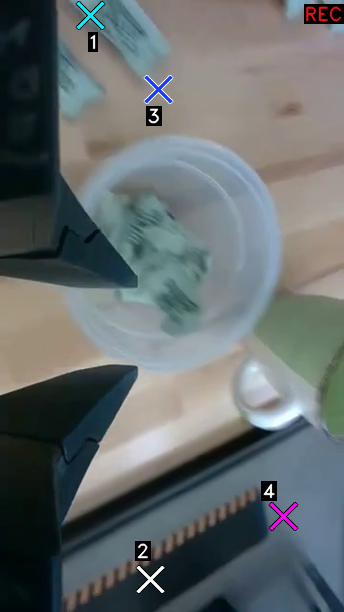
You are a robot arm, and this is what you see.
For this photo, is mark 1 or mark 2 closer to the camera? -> Mark 1.
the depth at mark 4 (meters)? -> 1.916 meters.
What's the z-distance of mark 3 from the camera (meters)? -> 0.193 meters.
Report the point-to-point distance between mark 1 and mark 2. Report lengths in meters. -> 2.151 meters.
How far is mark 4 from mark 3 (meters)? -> 2.357 meters.
